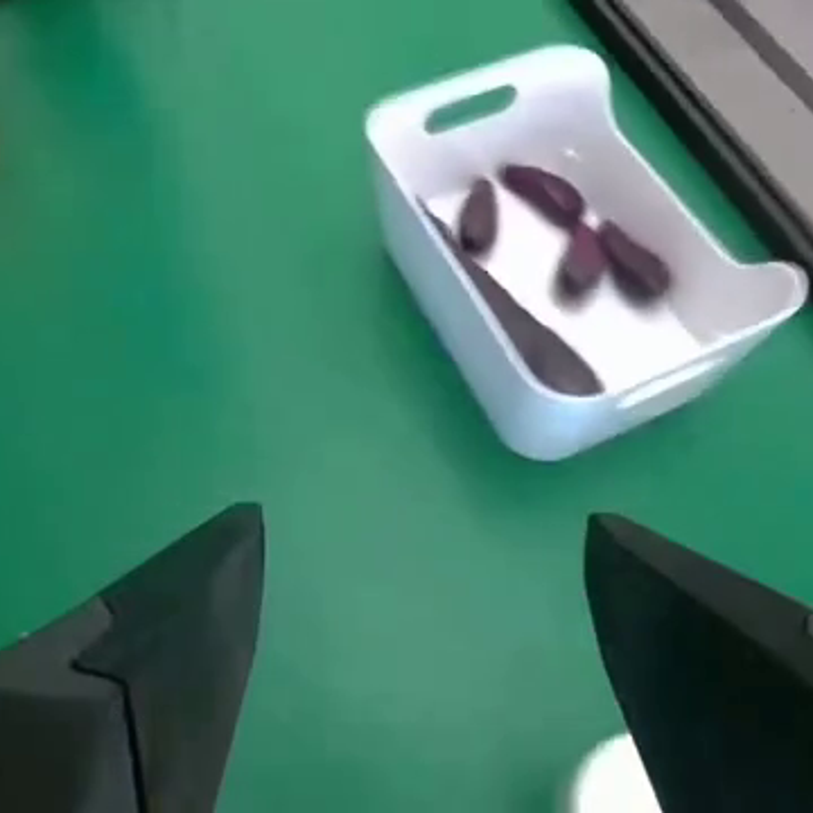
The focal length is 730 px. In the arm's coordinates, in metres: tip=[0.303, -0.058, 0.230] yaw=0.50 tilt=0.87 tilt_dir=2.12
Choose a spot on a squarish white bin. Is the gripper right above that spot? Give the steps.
Squarish white bin: pixel (549, 123)
Spot straight below the gripper: (416, 716)
Error right in the picture ≈ 0.087 m
Error up in the picture ≈ 0.313 m
Picture right, in the arm's axes = (cos(yaw), sin(yaw)) = (cos(0.50), sin(0.50)) = (0.878, 0.479)
Picture up, in the arm's axes = (-sin(yaw), cos(yaw)) = (-0.479, 0.878)
Move = error right · picture right + error up · picture up = 0.087 · (0.878, 0.479) + 0.313 · (-0.479, 0.878) = (-0.074, 0.316) m
Goal = tip + move = (0.303, -0.058) + (-0.074, 0.316) = (0.229, 0.258) m
Length of the move = √((-0.074)² + 0.316²) = 0.325 m
Lined up (within 0.02 m)? 0.325 ≥ 0.02, so no
